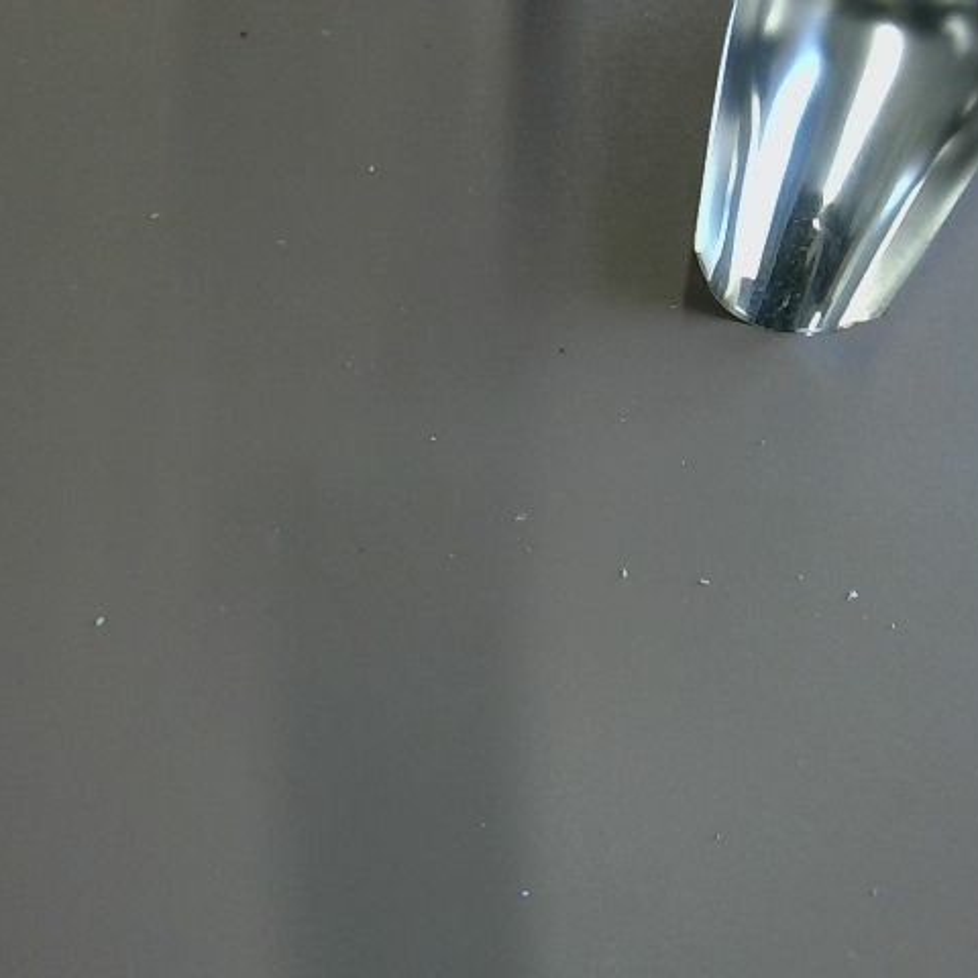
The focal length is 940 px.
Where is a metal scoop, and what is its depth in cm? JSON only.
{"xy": [864, 143], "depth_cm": 31.5}
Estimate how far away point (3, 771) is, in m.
0.358
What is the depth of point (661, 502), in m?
0.340
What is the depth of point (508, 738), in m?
0.345
